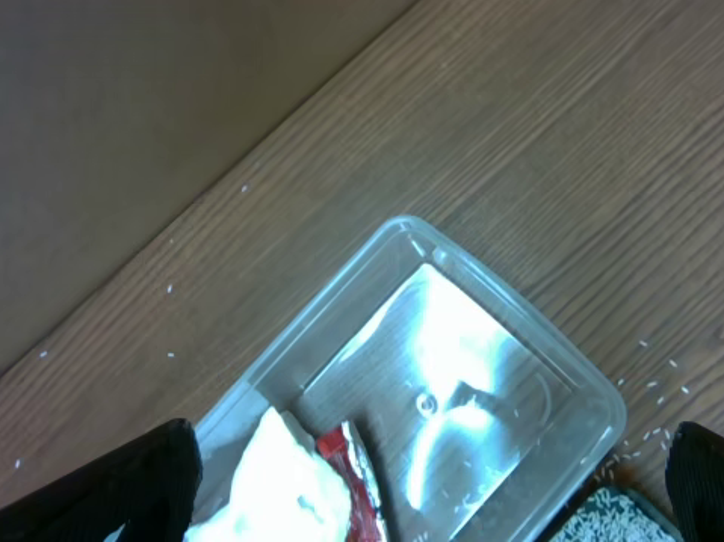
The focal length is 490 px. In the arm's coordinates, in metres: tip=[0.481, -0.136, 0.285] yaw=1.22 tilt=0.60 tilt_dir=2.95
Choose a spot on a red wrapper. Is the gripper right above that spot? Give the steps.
Red wrapper: at (342, 452)
Spot straight below the gripper: (474, 375)
Error right in the picture ≈ -0.095 m
Error up in the picture ≈ -0.055 m
Picture right, in the arm's axes = (cos(yaw), sin(yaw)) = (cos(1.22), sin(1.22)) = (0.344, 0.939)
Picture up, in the arm's axes = (-sin(yaw), cos(yaw)) = (-0.939, 0.344)
Move = error right × picture right + error up × picture up = -0.095 × (0.344, 0.939) + (-0.055) × (-0.939, 0.344) = (0.019, -0.108) m
Target = tip + move = (0.481, -0.136) + (0.019, -0.108) = (0.500, -0.244) m
Length of the move = √(0.019² + (-0.108)²) = 0.110 m
Lined up (within 0.02 m)? 0.110 ≥ 0.02, so no
